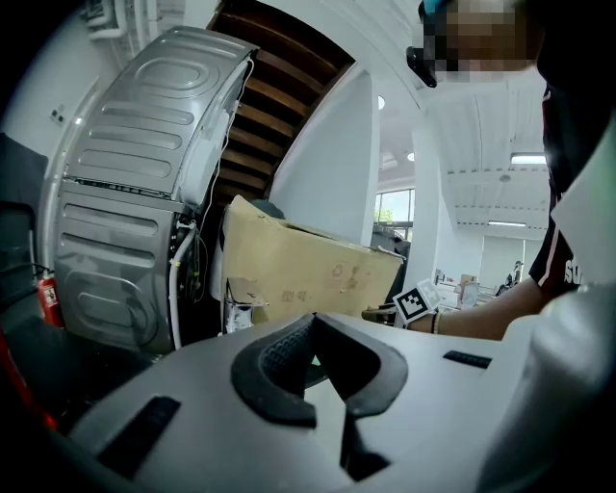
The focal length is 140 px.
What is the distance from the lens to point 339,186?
0.966 m

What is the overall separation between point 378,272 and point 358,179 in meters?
0.641

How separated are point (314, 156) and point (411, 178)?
7.848ft

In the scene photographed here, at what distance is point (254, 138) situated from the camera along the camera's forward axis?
4.561 ft

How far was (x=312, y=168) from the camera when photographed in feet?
4.315

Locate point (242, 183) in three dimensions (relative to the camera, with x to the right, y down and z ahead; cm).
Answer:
(-94.3, -85.7, 183.7)

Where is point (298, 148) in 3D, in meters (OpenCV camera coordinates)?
(-0.140, -1.249, 1.687)

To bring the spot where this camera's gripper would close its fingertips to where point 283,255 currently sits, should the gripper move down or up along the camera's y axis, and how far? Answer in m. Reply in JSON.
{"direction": "up", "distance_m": 0.033}

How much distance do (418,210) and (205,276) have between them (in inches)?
80.40

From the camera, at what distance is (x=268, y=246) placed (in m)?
0.253

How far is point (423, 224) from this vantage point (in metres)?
1.193

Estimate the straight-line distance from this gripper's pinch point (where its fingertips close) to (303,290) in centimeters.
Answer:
19.5

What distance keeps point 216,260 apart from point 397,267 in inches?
46.97

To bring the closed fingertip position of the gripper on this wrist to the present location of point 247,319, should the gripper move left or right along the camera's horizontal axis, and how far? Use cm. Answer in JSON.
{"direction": "left", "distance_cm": 9.7}

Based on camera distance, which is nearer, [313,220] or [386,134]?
[313,220]

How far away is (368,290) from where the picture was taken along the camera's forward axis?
0.426 m

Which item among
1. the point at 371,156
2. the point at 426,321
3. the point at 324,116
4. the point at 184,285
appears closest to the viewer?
the point at 426,321

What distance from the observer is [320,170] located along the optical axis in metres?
1.186

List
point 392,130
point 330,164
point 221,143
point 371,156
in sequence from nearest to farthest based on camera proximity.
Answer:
point 221,143
point 371,156
point 330,164
point 392,130

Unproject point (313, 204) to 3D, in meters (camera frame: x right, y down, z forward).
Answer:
(0.031, -0.336, 1.191)

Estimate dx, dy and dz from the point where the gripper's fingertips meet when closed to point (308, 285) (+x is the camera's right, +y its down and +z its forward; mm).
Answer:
(-10, 34, 192)

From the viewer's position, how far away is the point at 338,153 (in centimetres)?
102.8

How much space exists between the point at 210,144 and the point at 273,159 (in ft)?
4.794

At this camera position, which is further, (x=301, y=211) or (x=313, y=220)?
(x=301, y=211)

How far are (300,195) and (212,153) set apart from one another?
99.6 cm

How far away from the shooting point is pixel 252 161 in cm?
163.3

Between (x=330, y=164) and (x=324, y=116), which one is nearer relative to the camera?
(x=330, y=164)
